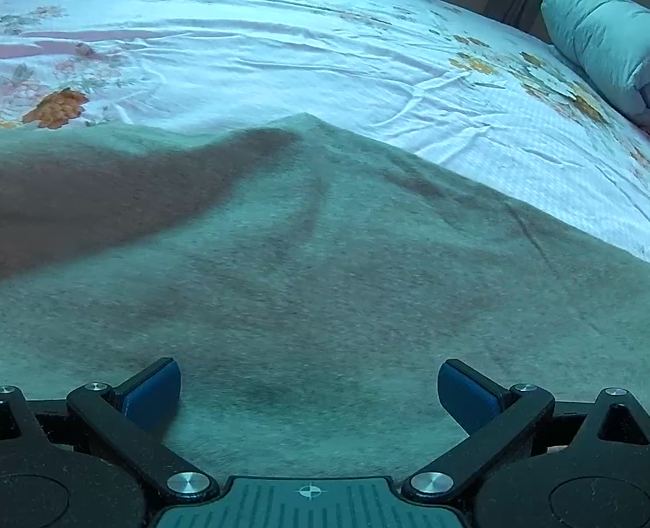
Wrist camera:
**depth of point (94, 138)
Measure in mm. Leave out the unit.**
203

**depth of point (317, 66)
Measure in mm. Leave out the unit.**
405

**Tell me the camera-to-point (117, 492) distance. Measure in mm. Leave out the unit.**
53

